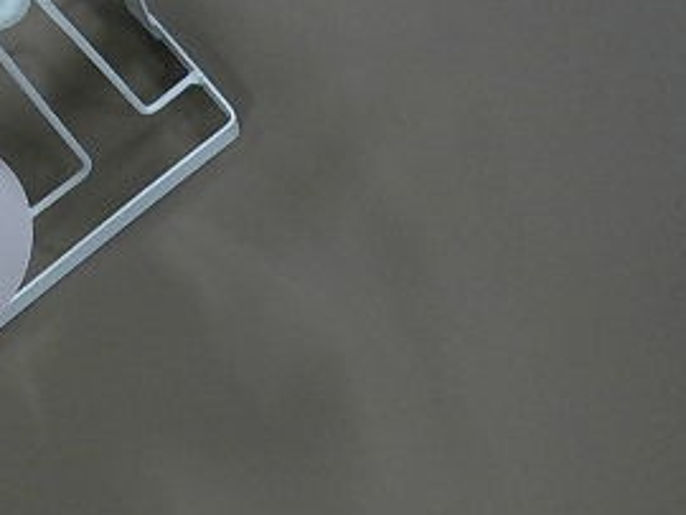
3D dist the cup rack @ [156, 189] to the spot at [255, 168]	0.040 metres
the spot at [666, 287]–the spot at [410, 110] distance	0.118 metres
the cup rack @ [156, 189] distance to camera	0.461 metres
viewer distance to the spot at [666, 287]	0.452 metres
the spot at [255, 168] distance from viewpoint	0.470 metres
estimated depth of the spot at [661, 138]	0.467 metres
